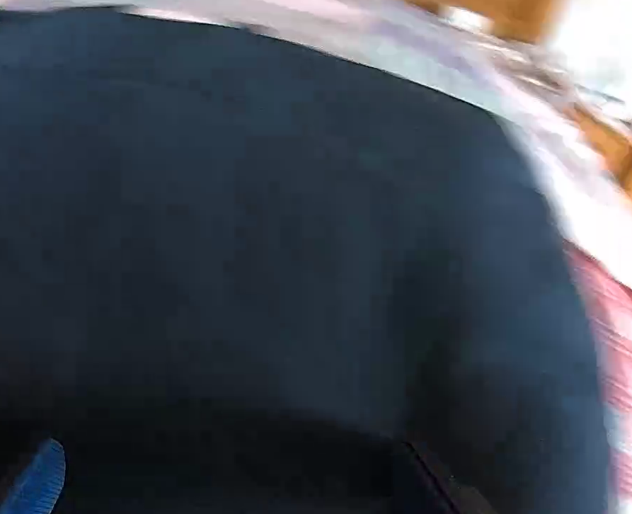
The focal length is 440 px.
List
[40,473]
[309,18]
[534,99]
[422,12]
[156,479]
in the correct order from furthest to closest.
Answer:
1. [422,12]
2. [534,99]
3. [309,18]
4. [156,479]
5. [40,473]

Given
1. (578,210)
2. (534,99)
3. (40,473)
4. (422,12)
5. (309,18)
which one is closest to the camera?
(40,473)

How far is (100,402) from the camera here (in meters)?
0.107

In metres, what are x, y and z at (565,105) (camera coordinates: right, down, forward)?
(0.795, -0.491, 1.148)

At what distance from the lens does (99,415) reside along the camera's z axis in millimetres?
105

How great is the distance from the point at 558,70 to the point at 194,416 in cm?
186.2

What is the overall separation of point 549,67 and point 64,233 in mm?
1794

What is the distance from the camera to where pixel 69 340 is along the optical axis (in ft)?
0.374

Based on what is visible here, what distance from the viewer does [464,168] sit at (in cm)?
23.9

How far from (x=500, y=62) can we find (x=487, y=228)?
119.1 centimetres

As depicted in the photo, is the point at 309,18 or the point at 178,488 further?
the point at 309,18

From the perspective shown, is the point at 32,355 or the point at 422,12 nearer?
the point at 32,355

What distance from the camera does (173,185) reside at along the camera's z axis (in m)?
0.164

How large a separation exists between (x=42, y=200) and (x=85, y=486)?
0.107 m

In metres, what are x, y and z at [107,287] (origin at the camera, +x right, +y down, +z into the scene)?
(-0.067, 0.009, 0.129)

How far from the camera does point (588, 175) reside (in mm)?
680

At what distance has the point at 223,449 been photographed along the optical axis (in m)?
0.112

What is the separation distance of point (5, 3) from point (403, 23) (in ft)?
2.907

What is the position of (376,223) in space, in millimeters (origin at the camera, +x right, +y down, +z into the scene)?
(26, -14, 184)

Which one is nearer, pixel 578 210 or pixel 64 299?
pixel 64 299

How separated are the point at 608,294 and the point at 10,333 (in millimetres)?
481

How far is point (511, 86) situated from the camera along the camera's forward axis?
36.04 inches

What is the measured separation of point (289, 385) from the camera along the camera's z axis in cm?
12.8
